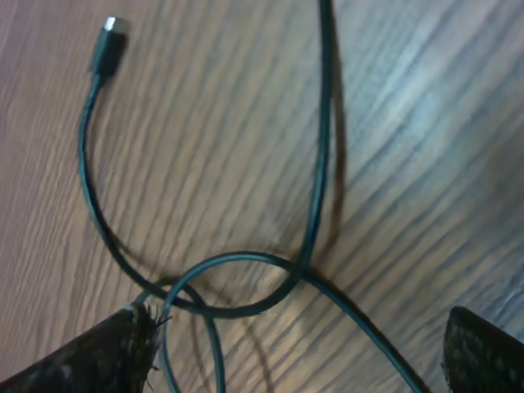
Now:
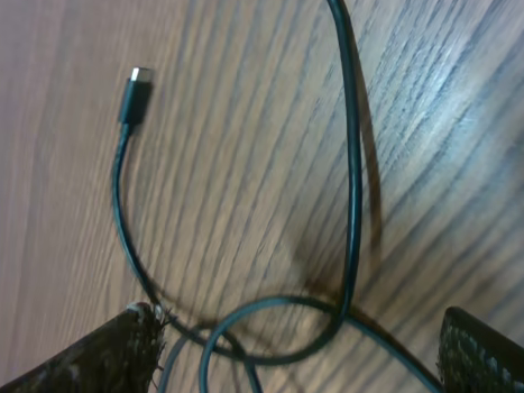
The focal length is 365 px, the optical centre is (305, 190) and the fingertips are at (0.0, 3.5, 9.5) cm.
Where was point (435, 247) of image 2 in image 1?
[391, 213]
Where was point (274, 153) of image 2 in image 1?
[249, 115]
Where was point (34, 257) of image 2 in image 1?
out of view
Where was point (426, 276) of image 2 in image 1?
[381, 239]
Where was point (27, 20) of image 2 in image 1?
out of view
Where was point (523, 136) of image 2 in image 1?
[477, 116]
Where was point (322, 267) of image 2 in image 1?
[286, 226]
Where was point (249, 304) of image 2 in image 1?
[213, 259]
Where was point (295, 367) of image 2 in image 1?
[254, 321]
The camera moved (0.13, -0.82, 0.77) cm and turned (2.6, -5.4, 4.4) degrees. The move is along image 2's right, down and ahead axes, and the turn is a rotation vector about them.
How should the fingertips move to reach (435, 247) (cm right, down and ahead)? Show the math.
Match in image 1: (391, 213)
Lens distortion: small
With the camera's turn undone = (391, 213) rotated by (-2.6, 5.4, -4.4) degrees = (431, 222)
Shift in y = 222 - 247 = -25 px
Pixels from centre = 222 - 190 = 32 px
Depth = (focal length * move down - pixels from centre * move ahead) / shift = (365 * (-0.82) - 32 * 0.77) / (-25) = (-299.3 - 24.64) / (-25) = -323.94 / (-25) = 13.0 cm
Right of the camera = (x - centre x) * depth / focal length = (435 - 305) * 13.0 / 365 = 4.6 cm
Down from the camera = (y - centre y) * depth / focal length = (247 - 190) * 13.0 / 365 = 2.0 cm
From the fingertips = (right, down, depth) - fingertips = (4.6, 2.0, 13.0) - (0.0, 3.5, 9.5) = (4.6, -1.5, 3.5) cm
Between the fingers? no
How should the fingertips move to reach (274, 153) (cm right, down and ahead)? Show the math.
Match in image 1: (249, 115)
Lens distortion: small
With the camera's turn undone = (249, 115) rotated by (-2.6, 5.4, -4.4) degrees = (279, 136)
Shift in y = 136 - 153 = -17 px
Pixels from centre = 136 - 190 = -54 px
Depth = (focal length * move down - pixels from centre * move ahead) / shift = (365 * (-0.82) - (-54) * 0.77) / (-17) = (-299.3 - (-41.58)) / (-17) = -257.72 / (-17) = 15.2 cm
Right of the camera = (x - centre x) * depth / focal length = (274 - 305) * 15.2 / 365 = -1.3 cm
Down from the camera = (y - centre y) * depth / focal length = (153 - 190) * 15.2 / 365 = -1.5 cm
From the fingertips = (right, down, depth) - fingertips = (-1.3, -1.5, 15.2) - (0.0, 3.5, 9.5) = (-1.3, -5.0, 5.7) cm
Between the fingers? no
